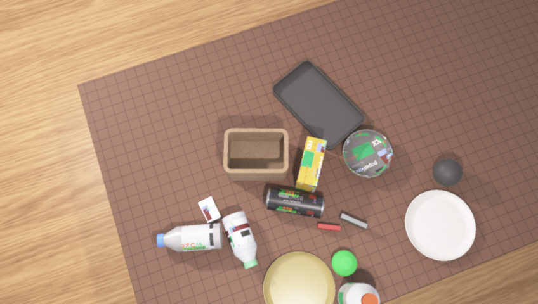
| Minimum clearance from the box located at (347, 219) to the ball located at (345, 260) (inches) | 2.5 in |
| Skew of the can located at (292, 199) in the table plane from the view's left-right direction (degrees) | 10° |
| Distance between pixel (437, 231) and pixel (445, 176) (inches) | 5.2 in |
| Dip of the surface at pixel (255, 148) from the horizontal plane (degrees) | 0° |
